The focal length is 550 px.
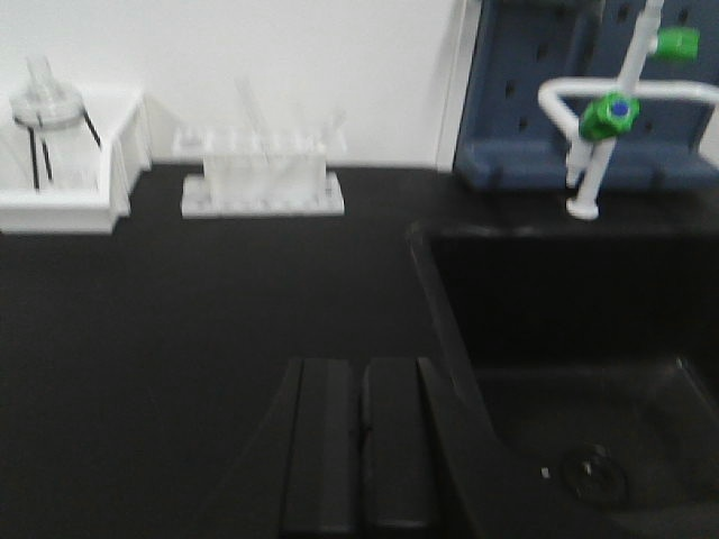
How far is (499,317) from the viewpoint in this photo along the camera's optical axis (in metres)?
0.84

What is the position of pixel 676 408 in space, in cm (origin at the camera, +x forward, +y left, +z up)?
(88.7, -50.1, -24.8)

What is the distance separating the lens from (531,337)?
2.854 feet

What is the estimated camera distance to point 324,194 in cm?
78.6

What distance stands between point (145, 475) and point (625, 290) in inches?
27.50

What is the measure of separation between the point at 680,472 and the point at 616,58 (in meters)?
0.60

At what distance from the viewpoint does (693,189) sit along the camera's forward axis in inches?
33.96

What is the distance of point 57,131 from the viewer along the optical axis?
2.197ft

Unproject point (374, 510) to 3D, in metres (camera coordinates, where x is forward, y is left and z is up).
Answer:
(0.079, -0.002, -0.036)

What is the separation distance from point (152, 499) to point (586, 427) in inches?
26.35

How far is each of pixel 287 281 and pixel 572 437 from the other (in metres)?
0.51

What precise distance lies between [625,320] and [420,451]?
0.88 m

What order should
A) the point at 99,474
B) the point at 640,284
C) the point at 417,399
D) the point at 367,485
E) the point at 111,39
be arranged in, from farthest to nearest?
the point at 640,284
the point at 111,39
the point at 99,474
the point at 417,399
the point at 367,485

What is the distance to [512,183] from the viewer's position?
82.5 centimetres

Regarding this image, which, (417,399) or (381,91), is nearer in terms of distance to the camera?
(417,399)

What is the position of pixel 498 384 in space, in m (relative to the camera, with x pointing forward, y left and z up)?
(0.901, -0.224, -0.216)

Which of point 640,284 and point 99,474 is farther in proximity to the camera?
point 640,284

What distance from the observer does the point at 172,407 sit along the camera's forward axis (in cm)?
49.0

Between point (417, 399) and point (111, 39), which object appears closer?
point (417, 399)

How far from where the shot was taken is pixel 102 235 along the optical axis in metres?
0.69

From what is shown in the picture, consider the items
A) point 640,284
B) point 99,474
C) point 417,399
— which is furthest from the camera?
point 640,284

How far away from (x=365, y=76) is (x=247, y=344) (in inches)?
18.09

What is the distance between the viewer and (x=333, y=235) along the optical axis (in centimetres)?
73.0
